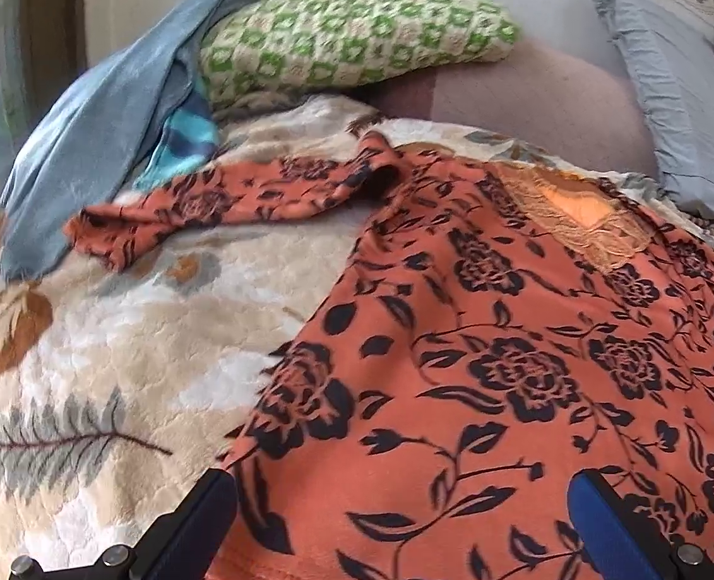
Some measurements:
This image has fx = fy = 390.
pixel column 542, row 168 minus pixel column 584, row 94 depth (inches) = -4.0
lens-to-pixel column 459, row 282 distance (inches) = 11.2
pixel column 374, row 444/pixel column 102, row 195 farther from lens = pixel column 102, row 195
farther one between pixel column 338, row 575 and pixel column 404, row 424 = pixel column 404, row 424
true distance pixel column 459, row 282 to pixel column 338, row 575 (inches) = 8.5
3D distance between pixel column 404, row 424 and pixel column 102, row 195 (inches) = 17.0
